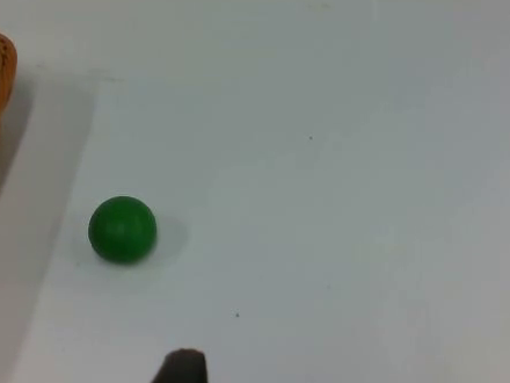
The green ball at (121, 230) is approximately 4.4 cm in width.
